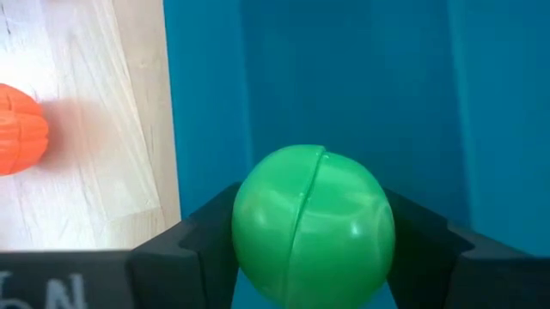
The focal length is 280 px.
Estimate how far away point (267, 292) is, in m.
0.071
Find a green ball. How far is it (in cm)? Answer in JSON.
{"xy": [314, 231], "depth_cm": 7.0}
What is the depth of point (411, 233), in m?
0.071
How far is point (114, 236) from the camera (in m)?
0.169
